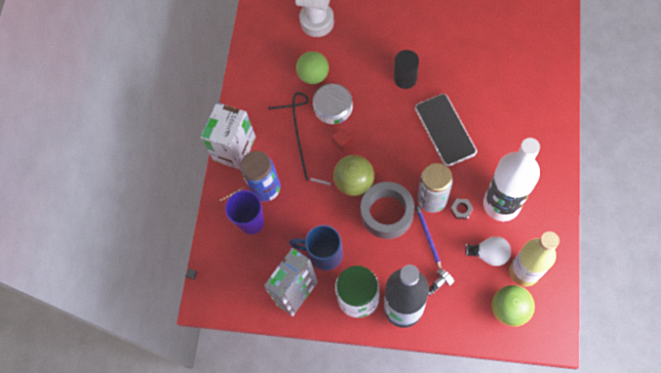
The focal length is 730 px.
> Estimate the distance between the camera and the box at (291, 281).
1.29 m.
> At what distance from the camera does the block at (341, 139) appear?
1.54 m.
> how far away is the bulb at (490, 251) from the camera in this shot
1.41 m.
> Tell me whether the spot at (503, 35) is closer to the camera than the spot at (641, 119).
Yes.
